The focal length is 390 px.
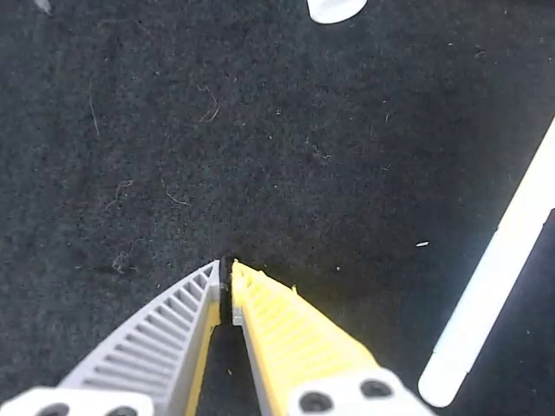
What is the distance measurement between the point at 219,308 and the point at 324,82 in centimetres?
9.0

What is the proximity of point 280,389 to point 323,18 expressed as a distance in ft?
0.42

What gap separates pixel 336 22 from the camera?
0.488 feet

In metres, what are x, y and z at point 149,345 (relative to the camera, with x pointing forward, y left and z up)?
(0.092, 0.027, -0.033)

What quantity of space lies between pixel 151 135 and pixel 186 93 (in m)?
0.02

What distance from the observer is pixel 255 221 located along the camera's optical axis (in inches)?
5.71

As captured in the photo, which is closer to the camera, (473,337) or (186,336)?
(186,336)

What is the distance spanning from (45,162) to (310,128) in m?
0.10

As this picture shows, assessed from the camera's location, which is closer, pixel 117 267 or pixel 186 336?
pixel 186 336

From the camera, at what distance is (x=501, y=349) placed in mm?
137

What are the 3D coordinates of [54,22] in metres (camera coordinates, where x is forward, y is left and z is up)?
(0.149, 0.080, 0.068)

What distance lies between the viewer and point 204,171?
146 mm

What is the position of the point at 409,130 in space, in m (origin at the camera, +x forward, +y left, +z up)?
(0.146, -0.052, 0.027)

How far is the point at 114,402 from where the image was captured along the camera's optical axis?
0.232 feet

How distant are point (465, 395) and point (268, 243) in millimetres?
86

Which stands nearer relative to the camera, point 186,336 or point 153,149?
point 186,336

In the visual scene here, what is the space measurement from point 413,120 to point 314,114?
37 mm

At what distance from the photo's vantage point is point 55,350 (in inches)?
5.61

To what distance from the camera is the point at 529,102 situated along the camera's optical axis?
0.480 ft

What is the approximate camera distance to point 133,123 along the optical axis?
0.482 ft

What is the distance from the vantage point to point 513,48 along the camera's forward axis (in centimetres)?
14.8
